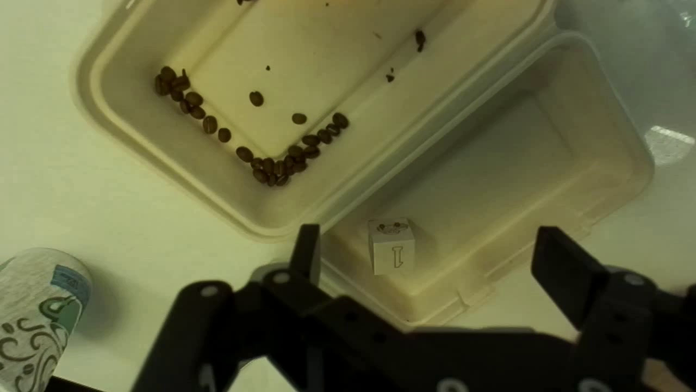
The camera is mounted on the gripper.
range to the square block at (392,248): 0.283 meters
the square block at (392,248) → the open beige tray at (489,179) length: 0.091 meters
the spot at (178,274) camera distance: 0.312 meters
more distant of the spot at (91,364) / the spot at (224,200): The spot at (91,364)
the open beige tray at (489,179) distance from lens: 0.301 meters
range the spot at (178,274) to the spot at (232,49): 0.177 meters
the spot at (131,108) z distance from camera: 0.232 meters
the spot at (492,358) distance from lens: 0.087 meters
